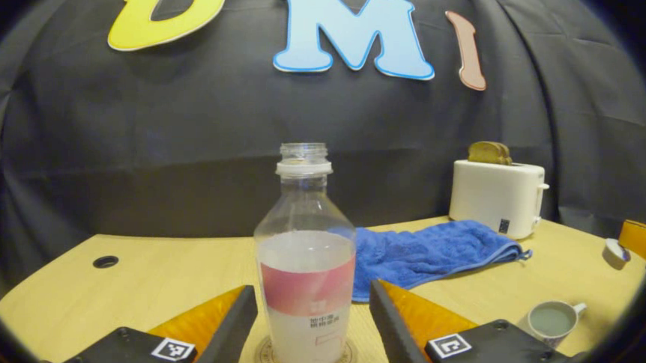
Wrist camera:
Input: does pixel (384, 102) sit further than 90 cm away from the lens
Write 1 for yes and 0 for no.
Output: 0
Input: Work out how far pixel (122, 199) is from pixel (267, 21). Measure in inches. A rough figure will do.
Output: ~22 in
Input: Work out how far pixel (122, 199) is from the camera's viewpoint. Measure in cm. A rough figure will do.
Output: ~42 cm
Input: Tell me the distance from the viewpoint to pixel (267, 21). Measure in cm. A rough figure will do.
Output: ~40 cm
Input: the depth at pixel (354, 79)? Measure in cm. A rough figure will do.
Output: ~47 cm
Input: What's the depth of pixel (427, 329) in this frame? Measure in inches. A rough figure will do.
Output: ~3 in
